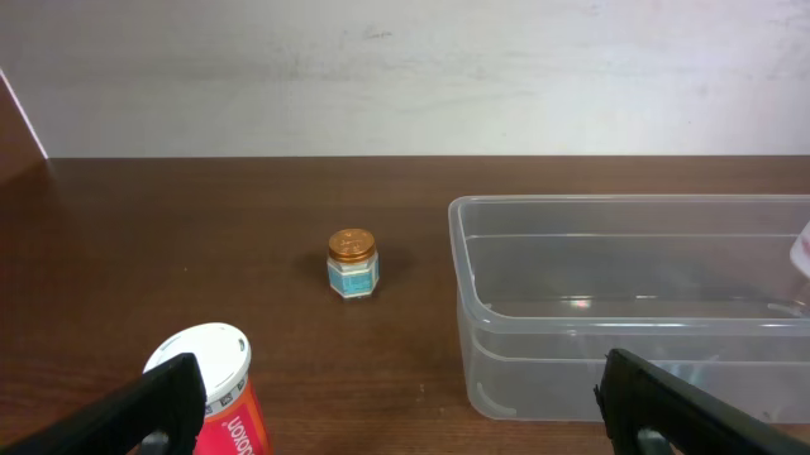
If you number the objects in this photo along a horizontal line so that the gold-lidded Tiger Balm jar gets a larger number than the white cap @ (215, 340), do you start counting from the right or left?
left
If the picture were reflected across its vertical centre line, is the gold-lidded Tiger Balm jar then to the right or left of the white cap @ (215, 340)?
left
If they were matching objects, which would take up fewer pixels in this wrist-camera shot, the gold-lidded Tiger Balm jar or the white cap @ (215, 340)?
the gold-lidded Tiger Balm jar
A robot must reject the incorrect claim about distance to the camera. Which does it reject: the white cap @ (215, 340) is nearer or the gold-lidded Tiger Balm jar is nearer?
the gold-lidded Tiger Balm jar is nearer
